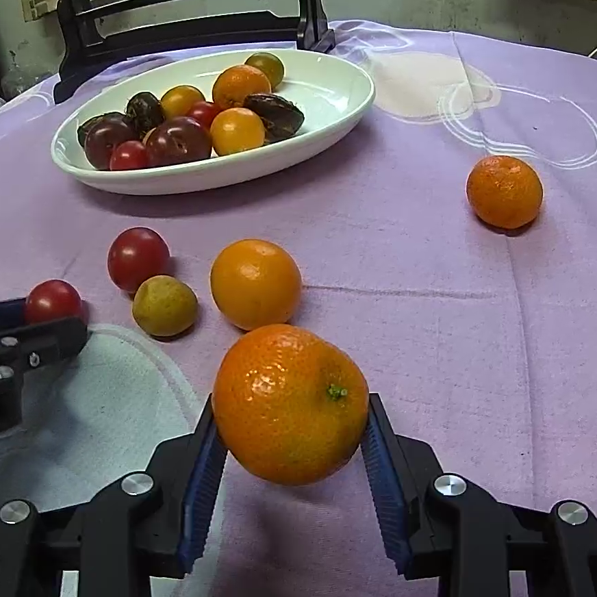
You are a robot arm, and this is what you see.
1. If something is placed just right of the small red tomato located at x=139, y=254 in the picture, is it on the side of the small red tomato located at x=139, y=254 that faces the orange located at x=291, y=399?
yes
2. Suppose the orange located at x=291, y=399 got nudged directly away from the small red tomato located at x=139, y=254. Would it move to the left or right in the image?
right
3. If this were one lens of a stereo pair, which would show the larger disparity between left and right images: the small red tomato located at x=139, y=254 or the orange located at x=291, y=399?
the orange
